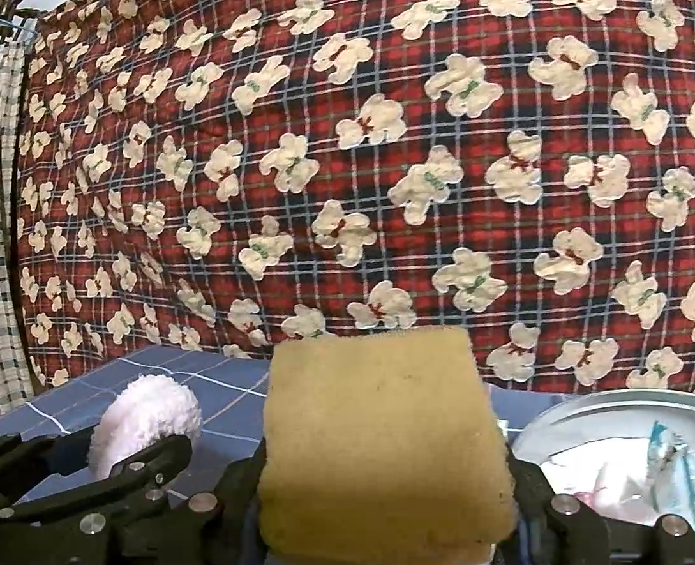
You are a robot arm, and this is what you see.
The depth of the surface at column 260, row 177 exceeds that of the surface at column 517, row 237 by 7 cm.
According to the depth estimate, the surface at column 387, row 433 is 9 cm from the camera.
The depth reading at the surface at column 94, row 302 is 67 cm.
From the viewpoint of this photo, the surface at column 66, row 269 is 67 cm away.
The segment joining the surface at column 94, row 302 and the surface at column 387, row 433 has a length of 78 cm.
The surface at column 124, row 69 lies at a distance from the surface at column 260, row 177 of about 38 cm.
